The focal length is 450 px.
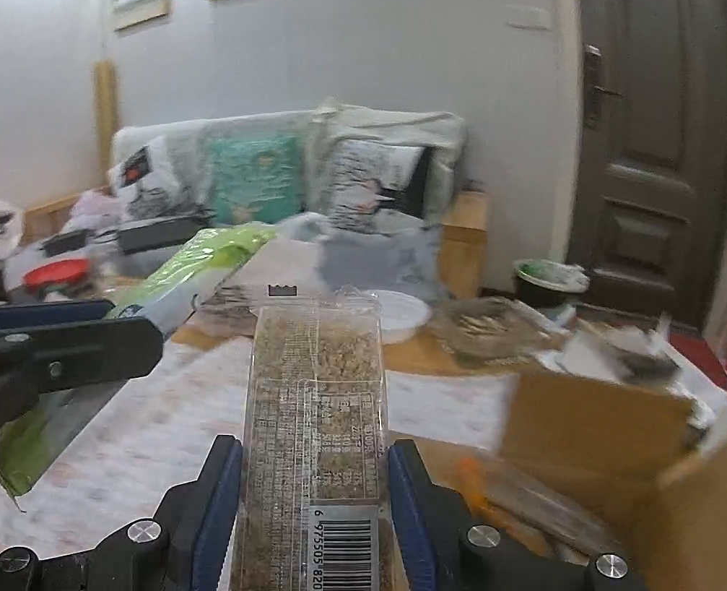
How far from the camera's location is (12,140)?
1531mm

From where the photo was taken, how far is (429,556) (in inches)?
2.82

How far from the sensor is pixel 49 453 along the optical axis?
0.101 metres

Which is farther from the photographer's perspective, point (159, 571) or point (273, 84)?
point (273, 84)

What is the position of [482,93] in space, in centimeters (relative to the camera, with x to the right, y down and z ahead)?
(49.4, -81.3, 162.0)

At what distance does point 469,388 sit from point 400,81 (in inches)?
59.68

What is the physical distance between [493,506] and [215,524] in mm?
208

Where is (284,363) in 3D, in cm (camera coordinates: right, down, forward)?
(-2.4, 2.1, 13.4)

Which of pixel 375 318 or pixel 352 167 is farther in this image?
pixel 352 167

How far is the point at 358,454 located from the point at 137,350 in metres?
0.070

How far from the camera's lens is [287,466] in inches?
4.39

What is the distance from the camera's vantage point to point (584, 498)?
261 mm

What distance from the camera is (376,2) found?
5.187 ft

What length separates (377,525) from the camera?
4.01 inches

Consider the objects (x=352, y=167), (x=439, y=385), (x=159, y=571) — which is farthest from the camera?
(x=352, y=167)

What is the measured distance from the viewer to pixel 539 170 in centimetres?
166.9

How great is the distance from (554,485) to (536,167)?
1648 millimetres

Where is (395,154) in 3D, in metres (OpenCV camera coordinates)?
(0.127, -0.531, 1.617)

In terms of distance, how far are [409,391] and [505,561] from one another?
0.473 metres

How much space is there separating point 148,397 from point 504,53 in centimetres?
174.3

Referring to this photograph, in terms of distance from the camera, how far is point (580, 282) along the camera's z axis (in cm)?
142.3

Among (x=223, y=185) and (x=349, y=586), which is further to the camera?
(x=223, y=185)

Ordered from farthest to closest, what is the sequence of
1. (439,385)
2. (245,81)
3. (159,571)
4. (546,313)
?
1. (245,81)
2. (546,313)
3. (439,385)
4. (159,571)
